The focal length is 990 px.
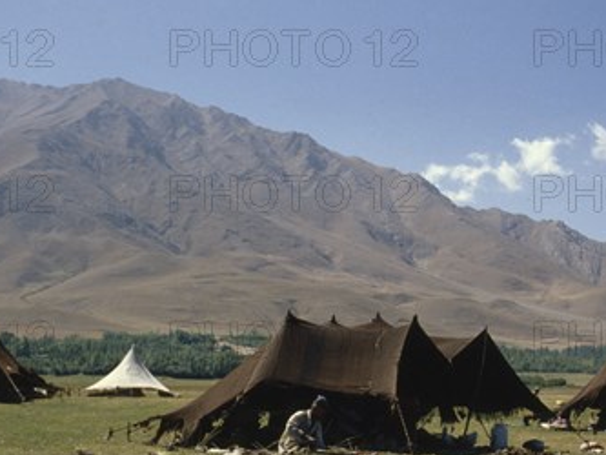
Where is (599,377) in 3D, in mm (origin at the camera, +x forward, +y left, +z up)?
(37201, -11343, -5750)

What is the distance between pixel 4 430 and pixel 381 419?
12.3m

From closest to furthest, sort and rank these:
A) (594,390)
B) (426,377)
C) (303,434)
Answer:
(303,434) → (426,377) → (594,390)

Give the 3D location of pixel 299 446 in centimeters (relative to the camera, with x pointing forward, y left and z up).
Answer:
(2307, 8, -514)

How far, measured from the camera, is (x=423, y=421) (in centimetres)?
2726

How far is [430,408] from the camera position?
27411mm

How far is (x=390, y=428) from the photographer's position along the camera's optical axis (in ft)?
85.3

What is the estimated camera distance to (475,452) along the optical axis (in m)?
25.4

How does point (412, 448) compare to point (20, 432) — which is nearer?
point (412, 448)

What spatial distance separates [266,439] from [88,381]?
4938cm

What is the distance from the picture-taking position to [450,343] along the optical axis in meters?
31.4

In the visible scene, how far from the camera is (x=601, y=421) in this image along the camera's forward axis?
35329 mm

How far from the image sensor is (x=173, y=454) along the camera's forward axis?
78.2 feet

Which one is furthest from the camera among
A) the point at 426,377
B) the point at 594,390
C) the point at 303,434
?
the point at 594,390

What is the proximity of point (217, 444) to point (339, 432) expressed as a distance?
3.20 metres

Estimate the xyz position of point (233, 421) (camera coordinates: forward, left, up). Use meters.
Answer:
(26.06, 1.82, -5.12)

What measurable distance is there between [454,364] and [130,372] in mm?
29817

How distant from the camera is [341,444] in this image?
992 inches

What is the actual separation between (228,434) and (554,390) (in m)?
45.9

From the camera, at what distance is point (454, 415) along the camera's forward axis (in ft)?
92.9

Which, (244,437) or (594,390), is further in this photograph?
(594,390)

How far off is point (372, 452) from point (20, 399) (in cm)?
2587

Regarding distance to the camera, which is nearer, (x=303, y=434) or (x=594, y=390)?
(x=303, y=434)
